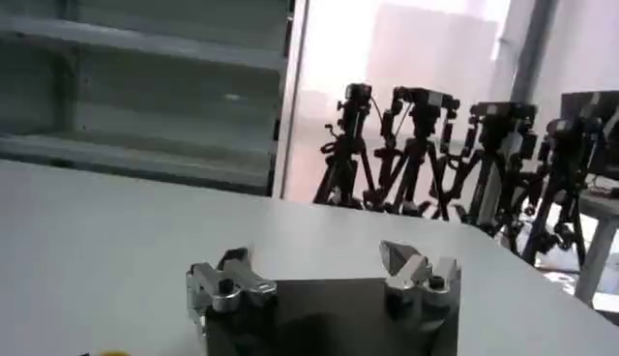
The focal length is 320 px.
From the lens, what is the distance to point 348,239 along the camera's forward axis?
44.5cm

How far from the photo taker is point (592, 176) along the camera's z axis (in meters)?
1.44

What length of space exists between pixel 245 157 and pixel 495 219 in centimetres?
97.0

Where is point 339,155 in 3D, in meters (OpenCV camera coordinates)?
(0.089, -0.096, 1.074)

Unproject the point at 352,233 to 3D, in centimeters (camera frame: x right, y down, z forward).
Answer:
(5.7, 7.2, 46.8)

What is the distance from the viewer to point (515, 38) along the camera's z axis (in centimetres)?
150.8

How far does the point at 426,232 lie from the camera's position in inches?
20.41

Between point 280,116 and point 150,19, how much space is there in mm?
846

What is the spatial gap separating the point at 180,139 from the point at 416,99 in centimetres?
96.9

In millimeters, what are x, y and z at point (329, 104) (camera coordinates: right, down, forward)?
(71, -351, 1427)

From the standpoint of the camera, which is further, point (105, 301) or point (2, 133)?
point (2, 133)

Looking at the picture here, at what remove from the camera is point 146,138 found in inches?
52.20

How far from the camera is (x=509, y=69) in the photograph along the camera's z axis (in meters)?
1.54

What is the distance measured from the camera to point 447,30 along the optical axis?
1486 mm

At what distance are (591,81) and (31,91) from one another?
2.41 metres

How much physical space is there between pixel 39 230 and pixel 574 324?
56.0 centimetres

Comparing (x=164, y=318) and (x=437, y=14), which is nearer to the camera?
(x=164, y=318)

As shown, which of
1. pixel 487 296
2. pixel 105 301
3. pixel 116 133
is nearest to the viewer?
pixel 105 301

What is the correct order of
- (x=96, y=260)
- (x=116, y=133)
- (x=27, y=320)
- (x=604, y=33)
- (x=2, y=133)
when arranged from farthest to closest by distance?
(x=604, y=33) > (x=116, y=133) > (x=2, y=133) > (x=96, y=260) > (x=27, y=320)

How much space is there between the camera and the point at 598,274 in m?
1.13

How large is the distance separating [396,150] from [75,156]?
1057mm

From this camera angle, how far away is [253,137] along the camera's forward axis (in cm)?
136.3

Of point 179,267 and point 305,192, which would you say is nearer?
point 179,267
